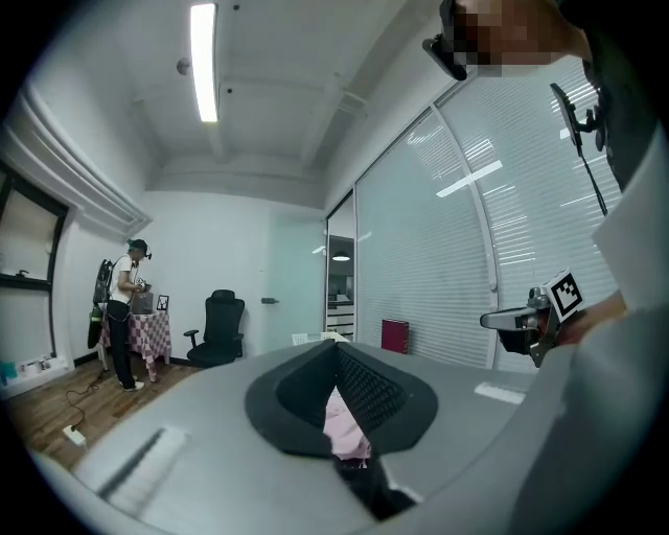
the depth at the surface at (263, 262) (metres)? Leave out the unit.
2.137
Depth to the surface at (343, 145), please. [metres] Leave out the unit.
2.164
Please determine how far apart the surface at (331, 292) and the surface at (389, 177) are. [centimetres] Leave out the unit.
214.9
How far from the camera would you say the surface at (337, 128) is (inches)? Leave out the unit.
81.1
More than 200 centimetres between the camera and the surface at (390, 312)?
No.
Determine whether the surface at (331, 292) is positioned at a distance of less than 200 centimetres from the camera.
No.
